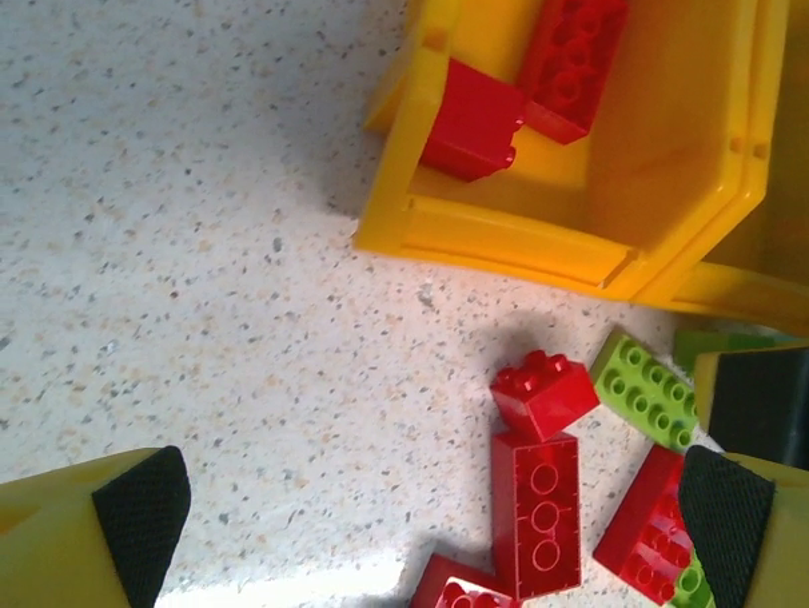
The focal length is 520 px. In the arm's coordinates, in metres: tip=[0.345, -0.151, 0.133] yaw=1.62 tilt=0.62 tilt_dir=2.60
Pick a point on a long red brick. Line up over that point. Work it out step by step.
Long red brick: at (537, 512)
Where the gripper would land: (322, 383)
Offset right in the image ≈ 0.086 m
Offset up in the image ≈ -0.056 m
Image right, in the arm's axes = (cos(yaw), sin(yaw)) = (cos(1.62), sin(1.62)) = (-0.049, 0.999)
Image up, in the arm's axes = (-sin(yaw), cos(yaw)) = (-0.999, -0.049)
Move = offset right * image right + offset up * image up = 0.086 * (-0.049, 0.999) + (-0.056) * (-0.999, -0.049) = (0.052, 0.089) m
Goal = tip + move = (0.345, -0.151) + (0.052, 0.089) = (0.397, -0.062) m
Distance to move = sqrt(0.052^2 + 0.089^2) = 0.103 m
Lined up already (within 0.02 m)? 0.103 >= 0.02, so no
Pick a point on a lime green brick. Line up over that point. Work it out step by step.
Lime green brick: at (644, 392)
Where the gripper would land: (322, 383)
Offset right in the image ≈ 0.151 m
Offset up in the image ≈ -0.011 m
Image right, in the arm's axes = (cos(yaw), sin(yaw)) = (cos(1.62), sin(1.62)) = (-0.049, 0.999)
Image up, in the arm's axes = (-sin(yaw), cos(yaw)) = (-0.999, -0.049)
Move = offset right * image right + offset up * image up = 0.151 * (-0.049, 0.999) + (-0.011) * (-0.999, -0.049) = (0.004, 0.151) m
Goal = tip + move = (0.345, -0.151) + (0.004, 0.151) = (0.349, 0.000) m
Distance to move = sqrt(0.004^2 + 0.151^2) = 0.151 m
Lined up already (within 0.02 m)? 0.151 >= 0.02, so no
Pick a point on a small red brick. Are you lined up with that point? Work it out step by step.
Small red brick: at (545, 392)
Where the gripper would land: (322, 383)
Offset right in the image ≈ 0.082 m
Offset up in the image ≈ -0.004 m
Image right, in the arm's axes = (cos(yaw), sin(yaw)) = (cos(1.62), sin(1.62)) = (-0.049, 0.999)
Image up, in the arm's axes = (-sin(yaw), cos(yaw)) = (-0.999, -0.049)
Move = offset right * image right + offset up * image up = 0.082 * (-0.049, 0.999) + (-0.004) * (-0.999, -0.049) = (0.000, 0.082) m
Goal = tip + move = (0.345, -0.151) + (0.000, 0.082) = (0.345, -0.069) m
Distance to move = sqrt(0.000^2 + 0.082^2) = 0.082 m
Lined up (within 0.02 m)? 0.082 >= 0.02, so no
